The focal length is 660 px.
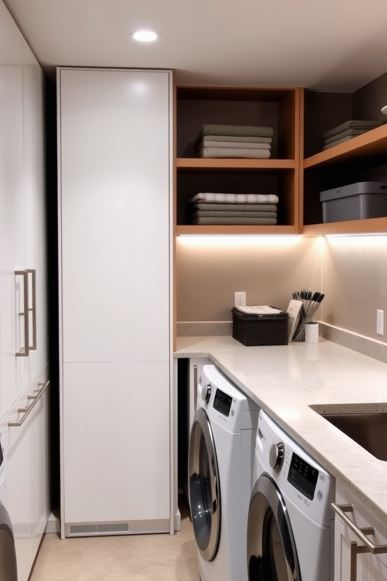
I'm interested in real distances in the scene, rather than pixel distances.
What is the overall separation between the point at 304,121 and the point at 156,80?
92cm

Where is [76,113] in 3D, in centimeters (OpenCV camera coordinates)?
(-55, -84, 316)

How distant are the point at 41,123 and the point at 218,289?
1.29 meters

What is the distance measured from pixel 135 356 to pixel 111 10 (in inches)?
62.8

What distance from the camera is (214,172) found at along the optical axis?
3645 millimetres

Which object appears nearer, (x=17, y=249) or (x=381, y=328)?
(x=17, y=249)

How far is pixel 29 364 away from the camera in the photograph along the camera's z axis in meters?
2.74

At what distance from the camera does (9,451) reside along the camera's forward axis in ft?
7.60

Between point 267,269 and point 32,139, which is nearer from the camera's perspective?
point 32,139

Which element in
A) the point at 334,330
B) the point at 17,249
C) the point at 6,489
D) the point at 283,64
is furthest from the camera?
the point at 334,330

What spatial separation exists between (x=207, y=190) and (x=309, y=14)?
1.41 m

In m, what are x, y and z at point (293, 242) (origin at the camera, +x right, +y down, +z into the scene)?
(0.57, -0.27, 3.75)

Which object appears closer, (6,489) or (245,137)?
(6,489)

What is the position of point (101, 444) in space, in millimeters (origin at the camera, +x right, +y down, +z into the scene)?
(-456, 762, 3286)

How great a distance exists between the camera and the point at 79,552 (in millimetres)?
3174

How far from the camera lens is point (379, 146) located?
2.63m

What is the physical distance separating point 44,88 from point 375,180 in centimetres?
172

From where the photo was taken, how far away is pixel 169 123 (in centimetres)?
321

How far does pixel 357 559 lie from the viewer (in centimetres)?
146

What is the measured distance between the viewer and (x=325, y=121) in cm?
365

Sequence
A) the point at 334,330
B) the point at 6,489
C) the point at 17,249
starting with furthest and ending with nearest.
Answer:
the point at 334,330 → the point at 17,249 → the point at 6,489

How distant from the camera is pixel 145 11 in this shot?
2390mm

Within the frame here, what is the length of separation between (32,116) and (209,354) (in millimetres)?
1346
